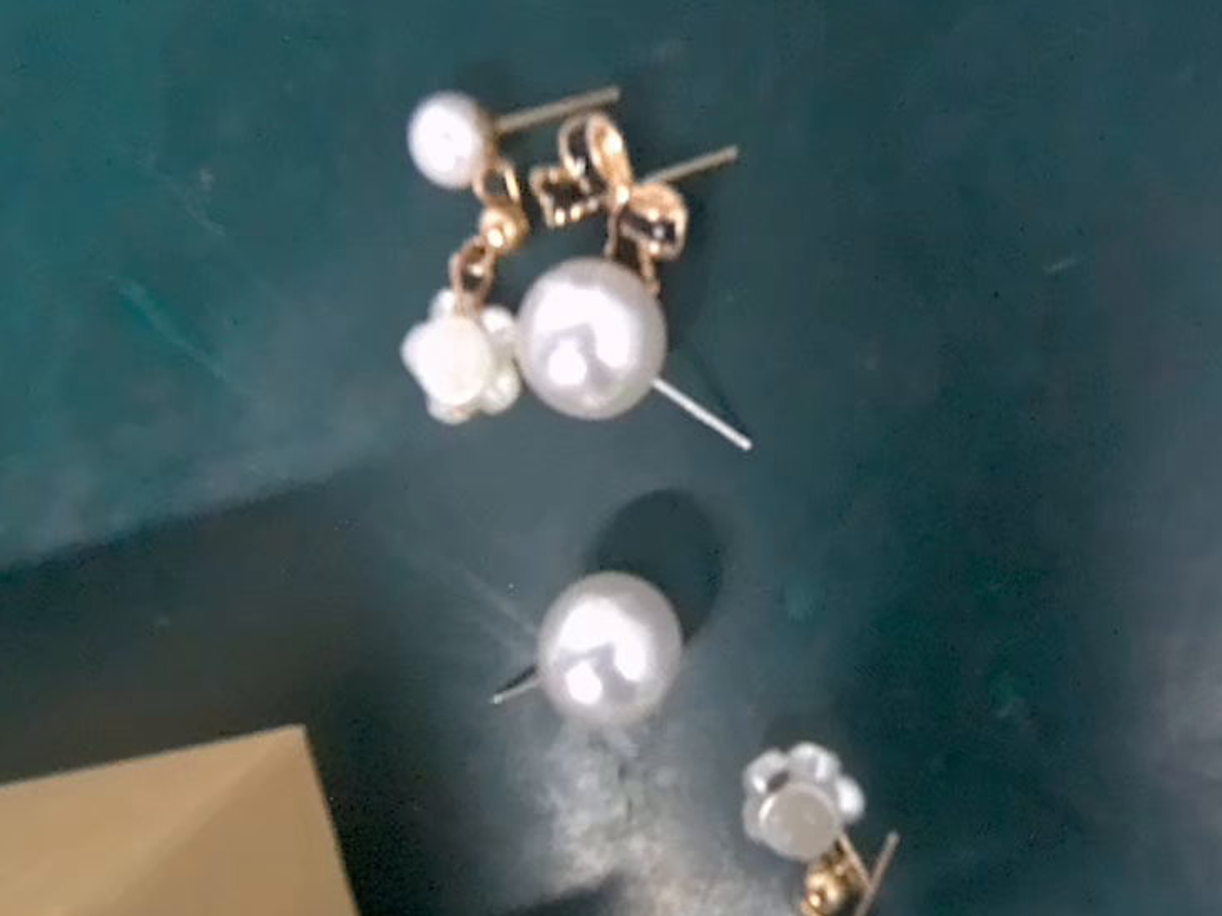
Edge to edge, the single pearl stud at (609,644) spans 16 millimeters.
